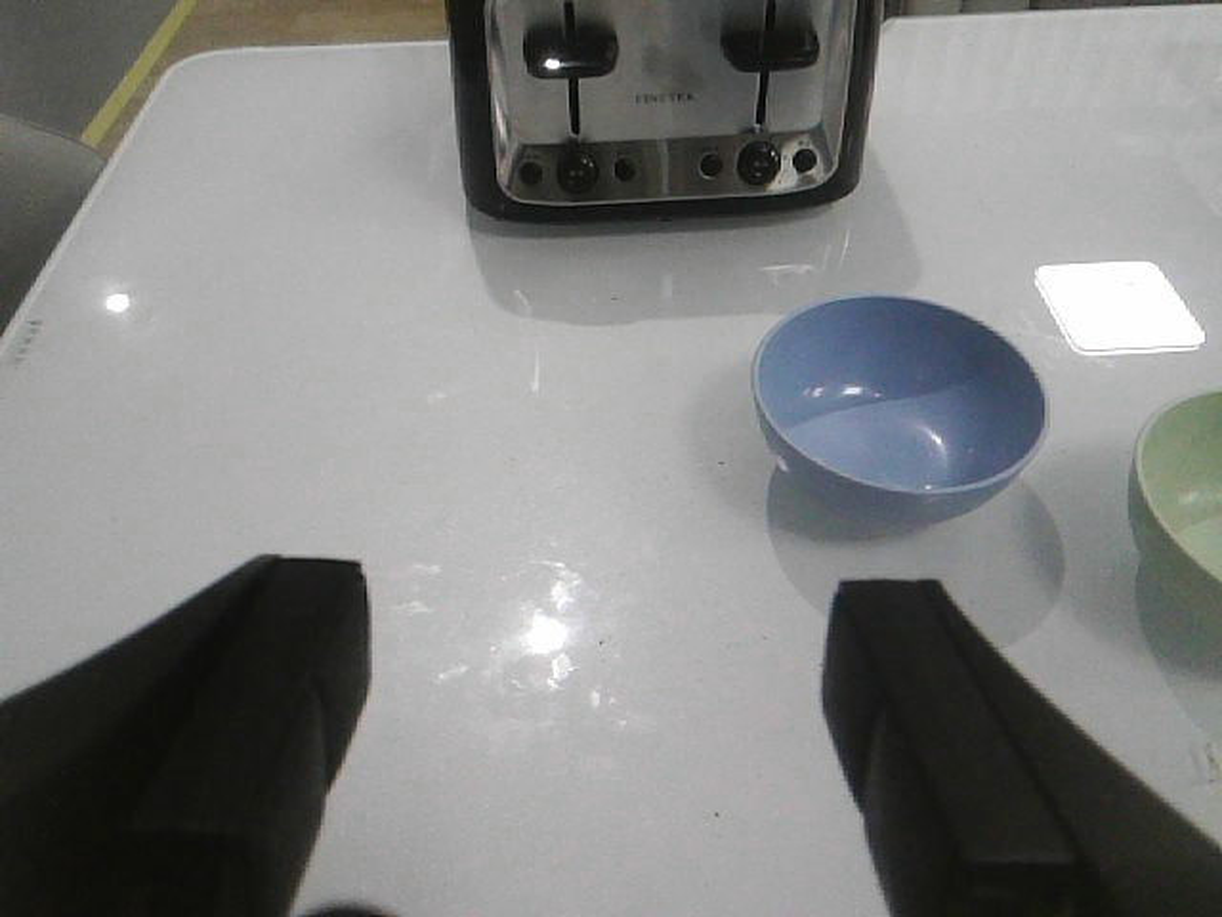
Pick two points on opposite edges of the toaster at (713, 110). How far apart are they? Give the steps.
Actual span ≈ 25.9 cm
Endpoints: (457, 110), (867, 110)
Span in pixels = 867 - 457 = 410 px
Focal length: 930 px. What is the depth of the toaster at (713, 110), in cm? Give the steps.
Distance = focal length * actual span / span in pixels = 930 * 25.9 / 410 = 58.7 cm
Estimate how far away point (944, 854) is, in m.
0.07
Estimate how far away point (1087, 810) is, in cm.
7.3
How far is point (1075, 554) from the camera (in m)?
0.44
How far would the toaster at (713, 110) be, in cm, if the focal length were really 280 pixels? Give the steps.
Distance = focal length * actual span / span in pixels = 280 * 25.9 / 410 = 17.7 cm
